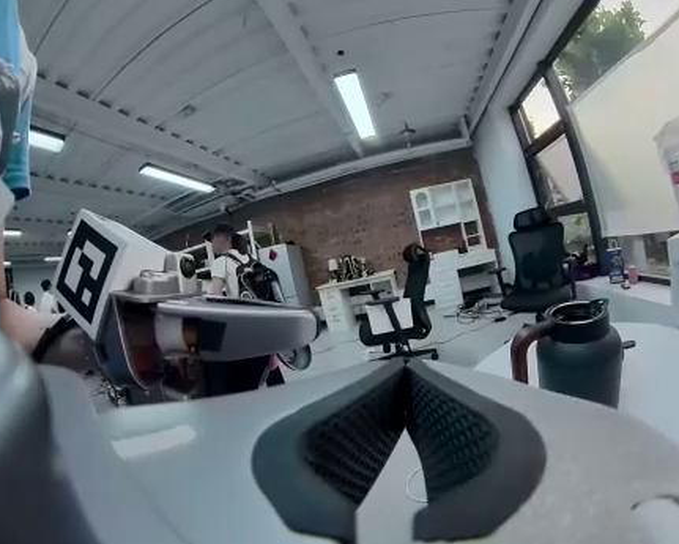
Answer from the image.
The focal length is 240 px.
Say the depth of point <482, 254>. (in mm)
About 2870 millimetres
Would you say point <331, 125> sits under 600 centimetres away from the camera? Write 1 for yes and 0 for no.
1
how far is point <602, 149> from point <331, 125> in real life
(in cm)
About 306.6 centimetres
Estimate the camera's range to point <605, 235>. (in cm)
About 119.6 centimetres
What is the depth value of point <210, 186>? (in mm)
About 3398 millimetres
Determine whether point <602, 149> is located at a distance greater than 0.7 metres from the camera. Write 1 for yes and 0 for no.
1
